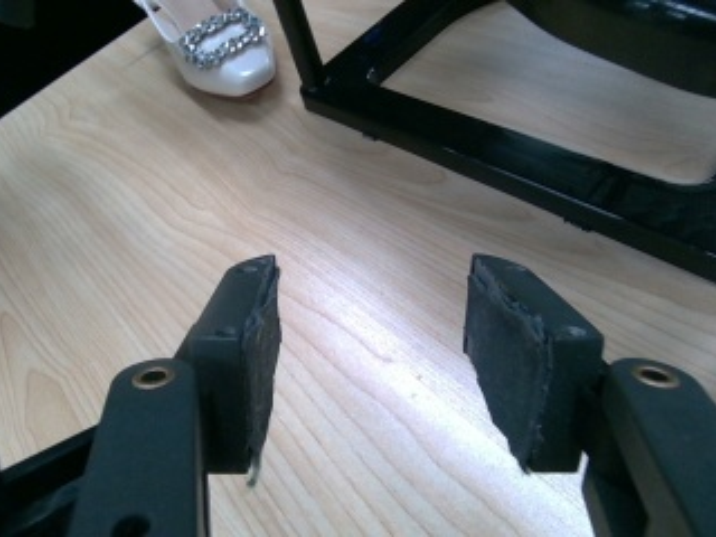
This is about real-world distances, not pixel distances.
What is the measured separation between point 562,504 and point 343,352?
0.321ft

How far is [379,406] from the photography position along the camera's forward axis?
0.636ft

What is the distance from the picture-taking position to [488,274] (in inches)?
3.65

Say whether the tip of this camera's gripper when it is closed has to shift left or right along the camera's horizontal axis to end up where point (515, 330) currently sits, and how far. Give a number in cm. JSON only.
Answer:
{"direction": "right", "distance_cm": 2.2}

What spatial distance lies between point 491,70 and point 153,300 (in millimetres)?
240

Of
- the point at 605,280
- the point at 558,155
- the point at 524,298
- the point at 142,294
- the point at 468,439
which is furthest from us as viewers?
the point at 142,294

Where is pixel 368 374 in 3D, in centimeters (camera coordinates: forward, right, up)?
(20.3, 0.4, -4.4)

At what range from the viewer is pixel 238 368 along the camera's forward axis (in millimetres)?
70

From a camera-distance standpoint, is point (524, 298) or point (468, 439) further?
point (468, 439)

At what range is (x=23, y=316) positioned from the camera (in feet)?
0.913

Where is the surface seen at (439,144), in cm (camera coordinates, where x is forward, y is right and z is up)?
(25.6, 4.2, 6.5)

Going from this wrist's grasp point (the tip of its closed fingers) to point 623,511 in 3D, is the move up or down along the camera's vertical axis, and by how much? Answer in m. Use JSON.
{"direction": "down", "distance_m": 0.025}

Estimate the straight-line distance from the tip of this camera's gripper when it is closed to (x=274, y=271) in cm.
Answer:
2.7

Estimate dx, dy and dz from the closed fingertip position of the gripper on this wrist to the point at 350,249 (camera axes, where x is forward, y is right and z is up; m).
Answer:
(0.132, -0.007, 0.016)

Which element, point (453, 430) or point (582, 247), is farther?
point (582, 247)

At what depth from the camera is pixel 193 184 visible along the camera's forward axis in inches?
12.20

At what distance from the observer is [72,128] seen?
0.399 m

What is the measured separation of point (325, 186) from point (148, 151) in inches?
6.16

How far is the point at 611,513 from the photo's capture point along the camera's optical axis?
2.58 inches

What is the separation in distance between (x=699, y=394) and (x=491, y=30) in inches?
12.33

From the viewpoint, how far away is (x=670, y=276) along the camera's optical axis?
0.643 ft

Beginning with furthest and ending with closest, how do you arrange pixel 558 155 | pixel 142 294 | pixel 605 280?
pixel 142 294, pixel 558 155, pixel 605 280

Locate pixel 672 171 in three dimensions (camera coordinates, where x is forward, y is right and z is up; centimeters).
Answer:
(22.4, 14.1, 4.4)

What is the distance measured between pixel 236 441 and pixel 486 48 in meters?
0.309

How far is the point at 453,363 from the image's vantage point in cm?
19.7

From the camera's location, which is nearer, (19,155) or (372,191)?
(372,191)

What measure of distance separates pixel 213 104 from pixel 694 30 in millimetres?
313
